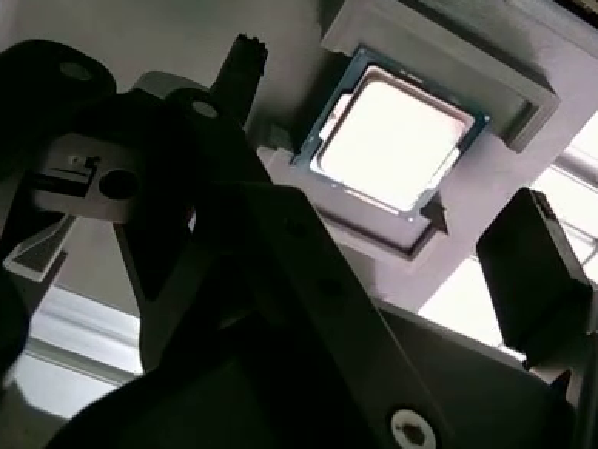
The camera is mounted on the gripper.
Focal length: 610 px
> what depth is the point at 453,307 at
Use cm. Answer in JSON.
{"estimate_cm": 21.2}
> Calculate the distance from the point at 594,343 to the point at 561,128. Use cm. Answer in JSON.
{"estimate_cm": 7.9}
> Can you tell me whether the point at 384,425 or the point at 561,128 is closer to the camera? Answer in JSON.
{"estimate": "point at 384,425"}
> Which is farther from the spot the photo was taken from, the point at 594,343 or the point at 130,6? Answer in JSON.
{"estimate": "point at 130,6"}
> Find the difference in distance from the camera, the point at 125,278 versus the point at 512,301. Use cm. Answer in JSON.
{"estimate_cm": 6.9}
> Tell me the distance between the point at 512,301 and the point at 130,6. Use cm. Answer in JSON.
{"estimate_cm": 11.3}
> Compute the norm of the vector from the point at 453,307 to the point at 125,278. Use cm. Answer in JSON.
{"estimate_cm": 11.1}
